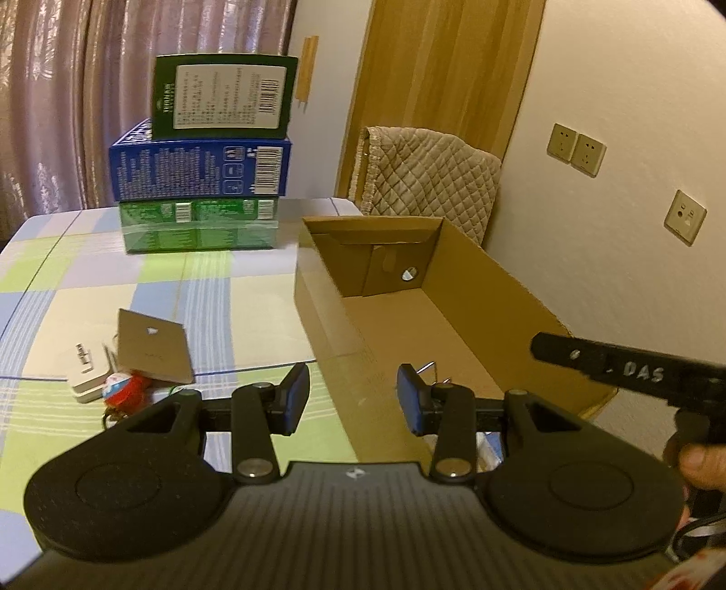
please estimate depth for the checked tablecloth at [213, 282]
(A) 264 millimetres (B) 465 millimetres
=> B
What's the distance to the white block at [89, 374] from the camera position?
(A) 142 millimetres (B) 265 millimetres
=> B
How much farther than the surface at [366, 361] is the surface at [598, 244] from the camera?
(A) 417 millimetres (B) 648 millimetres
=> A
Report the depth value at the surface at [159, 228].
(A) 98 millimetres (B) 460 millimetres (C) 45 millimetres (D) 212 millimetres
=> B
